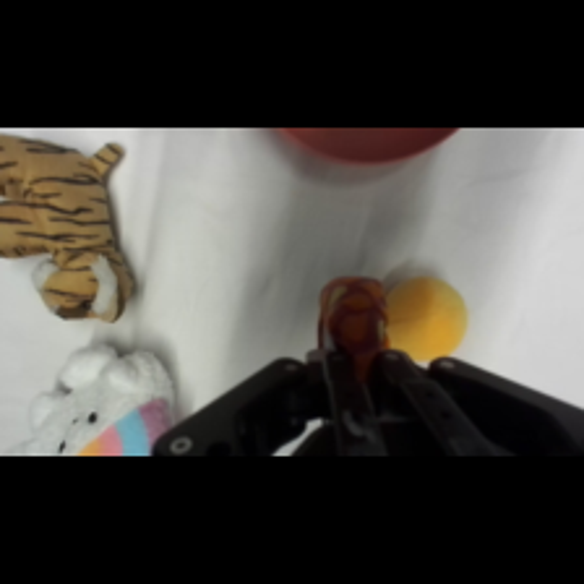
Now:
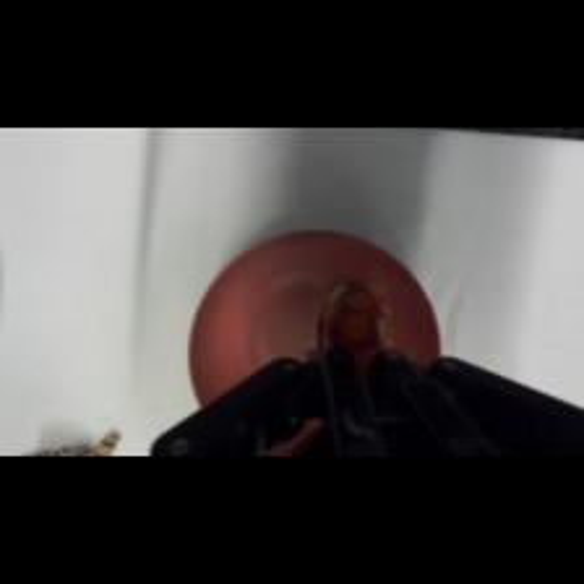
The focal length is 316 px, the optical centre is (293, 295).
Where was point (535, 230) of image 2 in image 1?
out of view
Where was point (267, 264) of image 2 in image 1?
out of view
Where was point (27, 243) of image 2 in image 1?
out of view
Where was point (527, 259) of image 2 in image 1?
out of view
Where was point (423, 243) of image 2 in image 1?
out of view
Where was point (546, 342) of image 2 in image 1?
out of view
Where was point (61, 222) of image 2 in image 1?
out of view
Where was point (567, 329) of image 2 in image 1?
out of view
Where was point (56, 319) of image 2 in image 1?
out of view
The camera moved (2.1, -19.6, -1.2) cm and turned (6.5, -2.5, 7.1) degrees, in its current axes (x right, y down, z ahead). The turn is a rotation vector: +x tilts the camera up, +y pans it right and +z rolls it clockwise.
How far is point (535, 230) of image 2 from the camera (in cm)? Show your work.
In image 1: out of view, so can't triangulate
Estimated depth: about 27.3 cm
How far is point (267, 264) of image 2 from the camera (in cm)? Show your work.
In image 1: out of view, so can't triangulate
Estimated depth: about 24.9 cm
